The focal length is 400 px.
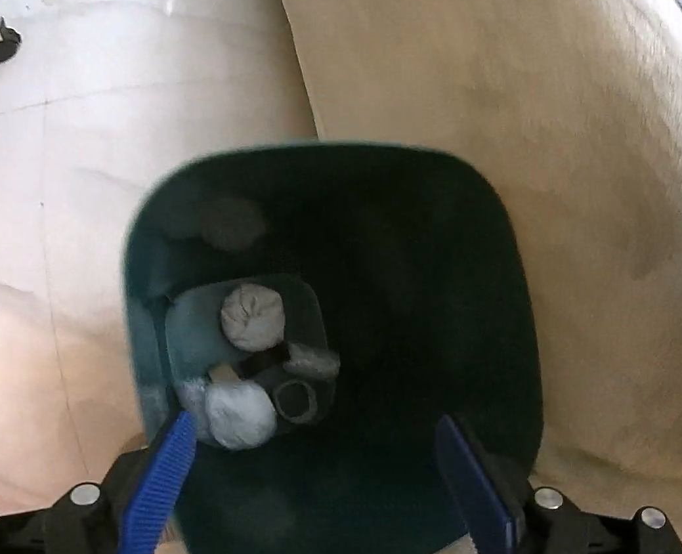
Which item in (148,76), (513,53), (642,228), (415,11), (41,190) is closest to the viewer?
(642,228)

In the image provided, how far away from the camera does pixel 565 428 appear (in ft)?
0.668

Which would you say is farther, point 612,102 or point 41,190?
point 41,190

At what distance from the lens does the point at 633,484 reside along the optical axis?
0.524 feet

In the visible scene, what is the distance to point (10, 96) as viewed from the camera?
1.138ft

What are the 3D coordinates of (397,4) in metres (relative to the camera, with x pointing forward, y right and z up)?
(0.274, 0.049, 0.224)

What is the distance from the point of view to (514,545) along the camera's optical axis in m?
0.062

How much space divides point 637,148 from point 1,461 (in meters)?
0.604

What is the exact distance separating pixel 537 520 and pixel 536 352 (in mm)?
174

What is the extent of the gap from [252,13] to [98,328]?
0.500 metres

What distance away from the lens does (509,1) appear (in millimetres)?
197

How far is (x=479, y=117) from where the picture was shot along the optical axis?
0.766 feet

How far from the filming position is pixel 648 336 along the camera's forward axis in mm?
161

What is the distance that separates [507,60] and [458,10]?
0.059 metres

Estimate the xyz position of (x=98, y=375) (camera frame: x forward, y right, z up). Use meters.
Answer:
(0.364, -0.257, -0.101)

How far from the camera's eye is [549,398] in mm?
216

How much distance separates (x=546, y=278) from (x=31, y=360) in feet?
1.544

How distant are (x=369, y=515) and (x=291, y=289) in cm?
26.3

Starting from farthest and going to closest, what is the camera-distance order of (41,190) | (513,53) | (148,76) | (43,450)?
(148,76) > (41,190) > (43,450) > (513,53)

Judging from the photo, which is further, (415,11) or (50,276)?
(50,276)

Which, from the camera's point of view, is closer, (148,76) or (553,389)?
(553,389)

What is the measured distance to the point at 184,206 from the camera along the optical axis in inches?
7.26

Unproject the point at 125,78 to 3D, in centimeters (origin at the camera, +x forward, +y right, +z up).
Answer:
(42.1, -26.9, 26.2)
